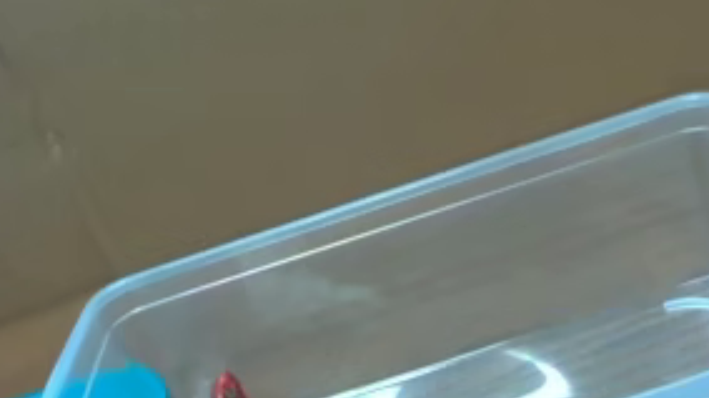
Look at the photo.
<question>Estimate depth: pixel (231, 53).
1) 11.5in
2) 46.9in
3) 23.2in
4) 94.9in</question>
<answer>3</answer>
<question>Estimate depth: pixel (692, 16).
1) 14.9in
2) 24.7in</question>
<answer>2</answer>
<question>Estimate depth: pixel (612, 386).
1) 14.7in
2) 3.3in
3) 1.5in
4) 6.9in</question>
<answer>1</answer>
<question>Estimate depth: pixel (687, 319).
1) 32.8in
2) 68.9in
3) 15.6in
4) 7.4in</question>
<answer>3</answer>
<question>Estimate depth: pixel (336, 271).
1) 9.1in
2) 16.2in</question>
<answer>2</answer>
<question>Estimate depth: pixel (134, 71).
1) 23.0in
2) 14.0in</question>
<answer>1</answer>
